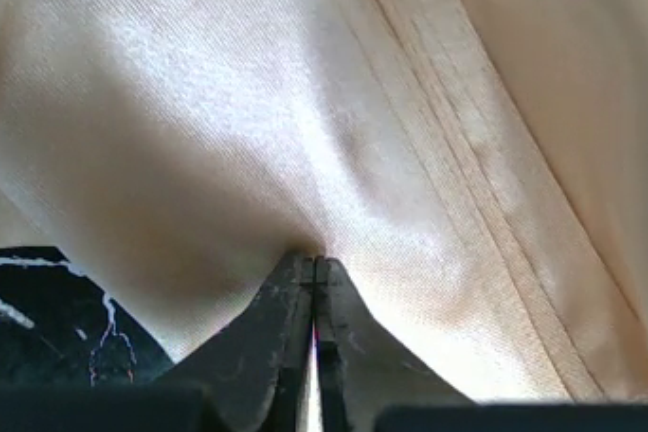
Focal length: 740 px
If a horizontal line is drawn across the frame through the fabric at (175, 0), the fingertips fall below it.
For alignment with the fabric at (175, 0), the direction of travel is left.
